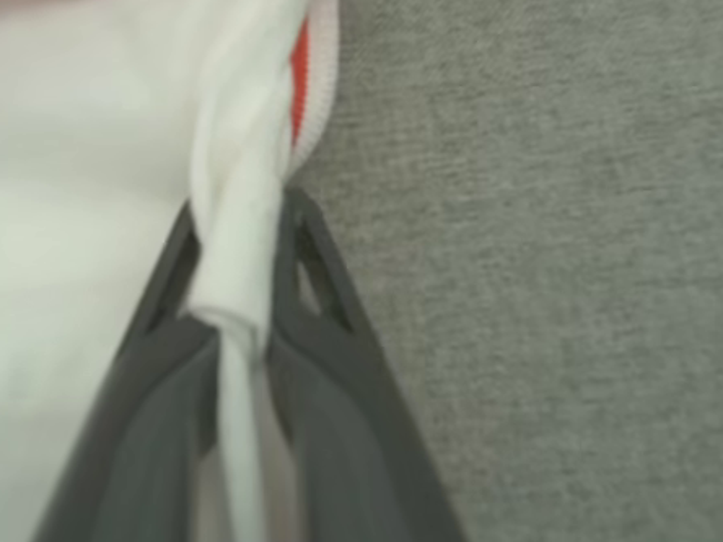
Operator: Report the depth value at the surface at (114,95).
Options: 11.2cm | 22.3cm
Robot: 11.2cm
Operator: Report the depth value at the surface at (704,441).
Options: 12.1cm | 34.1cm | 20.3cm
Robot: 12.1cm
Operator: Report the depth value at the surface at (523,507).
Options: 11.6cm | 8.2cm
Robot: 11.6cm
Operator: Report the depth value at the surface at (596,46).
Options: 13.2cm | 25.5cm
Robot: 13.2cm
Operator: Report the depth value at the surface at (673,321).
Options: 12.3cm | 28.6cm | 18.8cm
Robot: 12.3cm
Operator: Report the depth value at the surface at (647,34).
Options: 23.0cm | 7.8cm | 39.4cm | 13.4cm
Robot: 13.4cm
